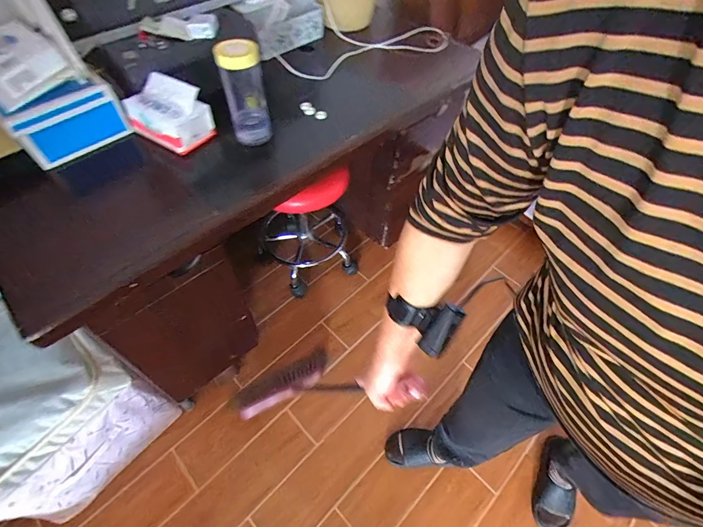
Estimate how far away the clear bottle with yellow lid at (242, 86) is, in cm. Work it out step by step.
Endpoints: (233, 38), (251, 146)
Real span ≈ 21.6 cm
Apparent span = √((251 - 233)² + (146 - 38)²) = 109 px
Focal length ≈ 370 px
Distance from the camera = focal length × real span / apparent span = 370 × 21.6 / 109 = 73.3 cm
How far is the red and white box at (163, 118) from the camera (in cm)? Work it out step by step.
Endpoints: (148, 74), (211, 138)
Real span ≈ 18.6 cm
Apparent span = √((211 - 148)² + (138 - 74)²) = 90 px
Distance from the camera = focal length × real span / apparent span = 370 × 18.6 / 90 = 76.5 cm
